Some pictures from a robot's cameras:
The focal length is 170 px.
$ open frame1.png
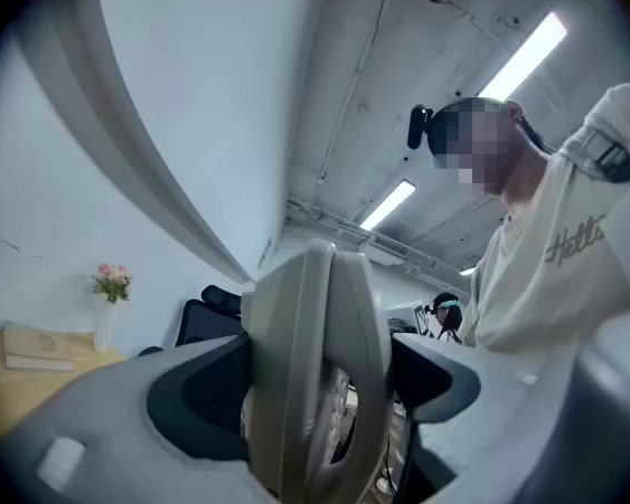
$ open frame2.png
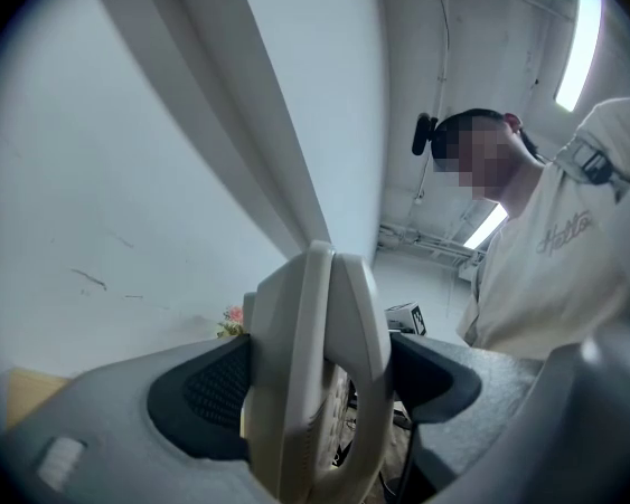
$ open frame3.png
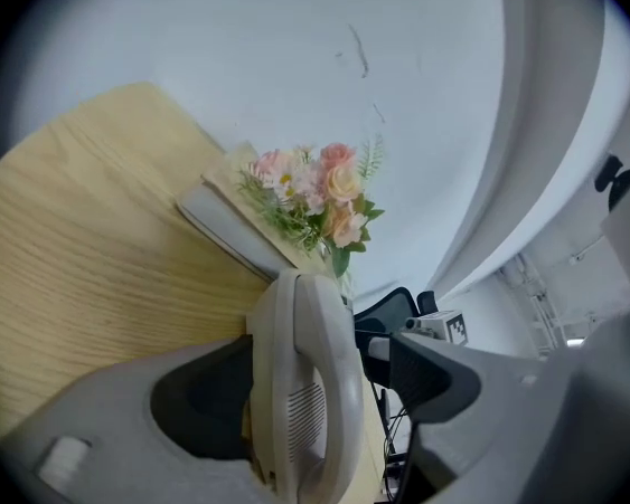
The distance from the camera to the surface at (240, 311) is 14.8 centimeters.
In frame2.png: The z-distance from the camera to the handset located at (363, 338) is 6.2 centimeters.
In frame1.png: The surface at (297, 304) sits 9.5 centimeters from the camera.
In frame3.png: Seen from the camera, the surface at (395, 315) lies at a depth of 103.8 centimeters.
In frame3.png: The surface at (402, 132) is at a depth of 26.6 centimeters.
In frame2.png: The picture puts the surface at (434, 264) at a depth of 322.7 centimeters.
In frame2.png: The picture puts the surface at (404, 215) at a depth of 268.0 centimeters.
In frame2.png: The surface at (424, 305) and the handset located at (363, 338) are 376.9 centimeters apart.
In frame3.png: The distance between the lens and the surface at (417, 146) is 29.5 centimeters.
